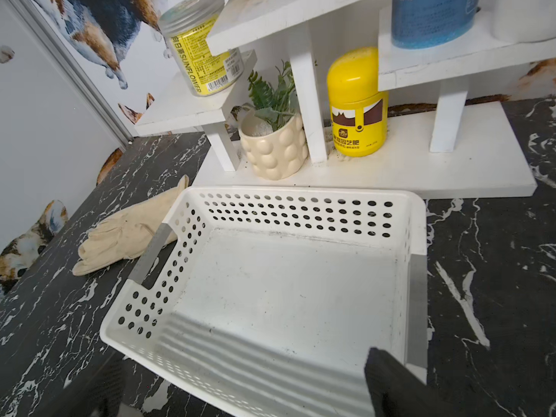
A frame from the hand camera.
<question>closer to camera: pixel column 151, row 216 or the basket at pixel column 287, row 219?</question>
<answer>basket at pixel column 287, row 219</answer>
